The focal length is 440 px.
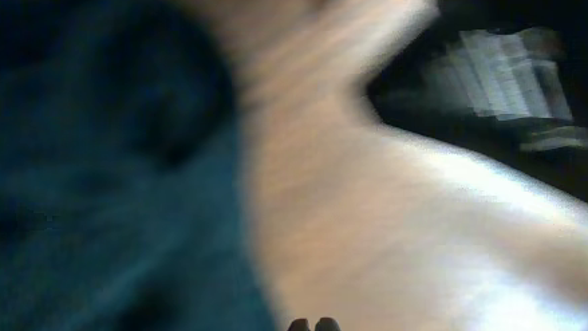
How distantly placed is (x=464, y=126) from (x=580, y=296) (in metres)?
0.24

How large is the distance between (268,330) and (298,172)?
0.08 metres

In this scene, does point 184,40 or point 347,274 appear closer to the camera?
point 184,40

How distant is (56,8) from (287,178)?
11.6cm

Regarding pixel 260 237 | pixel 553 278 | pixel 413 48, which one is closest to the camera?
pixel 413 48

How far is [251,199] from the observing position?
209 mm

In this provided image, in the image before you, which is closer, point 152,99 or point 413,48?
point 413,48

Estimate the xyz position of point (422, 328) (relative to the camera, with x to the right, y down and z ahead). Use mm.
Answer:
(77, 98, 251)

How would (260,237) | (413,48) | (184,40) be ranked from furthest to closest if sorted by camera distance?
(260,237) → (184,40) → (413,48)

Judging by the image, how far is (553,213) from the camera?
25.4 centimetres

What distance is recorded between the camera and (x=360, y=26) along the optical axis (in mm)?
201

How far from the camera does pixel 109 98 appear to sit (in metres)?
0.18

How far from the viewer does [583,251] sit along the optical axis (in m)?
0.27

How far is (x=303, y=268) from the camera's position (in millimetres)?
223

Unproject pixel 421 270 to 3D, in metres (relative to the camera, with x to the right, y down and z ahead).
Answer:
(0.072, 0.059, 0.241)

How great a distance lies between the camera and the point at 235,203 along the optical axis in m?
0.21

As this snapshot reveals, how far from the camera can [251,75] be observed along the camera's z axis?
19.6 cm

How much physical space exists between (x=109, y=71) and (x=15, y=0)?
39 millimetres

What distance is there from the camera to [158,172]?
19.6 centimetres

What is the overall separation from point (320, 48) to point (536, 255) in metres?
0.18

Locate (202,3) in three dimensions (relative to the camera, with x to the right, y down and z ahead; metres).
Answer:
(-0.037, -0.066, 0.184)

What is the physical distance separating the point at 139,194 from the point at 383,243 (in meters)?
0.12

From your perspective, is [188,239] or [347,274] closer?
[188,239]
